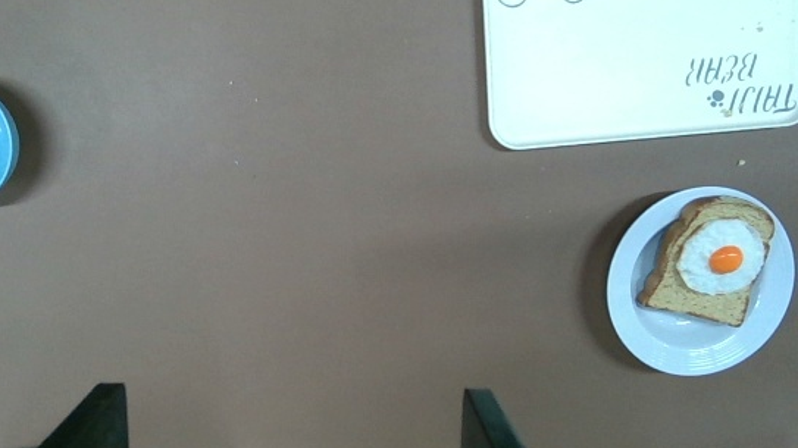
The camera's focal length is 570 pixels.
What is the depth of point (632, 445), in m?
0.697
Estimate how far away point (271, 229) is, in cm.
63.5
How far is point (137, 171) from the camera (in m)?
0.618
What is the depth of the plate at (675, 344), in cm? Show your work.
Actual span: about 21.8 cm
Edge pixels: (701, 187), (701, 373)
Span in the image = 373 - 187 = 186 px
Depth = focal length * actual span / span in the image = 570 * 21.8 / 186 = 66.8 cm
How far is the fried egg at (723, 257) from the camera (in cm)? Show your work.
Actual span: about 9.3 cm
Edge pixels: (679, 257), (764, 257)
Span in the image = 764 - 679 = 85 px
Depth = focal length * actual span / span in the image = 570 * 9.3 / 85 = 62.4 cm
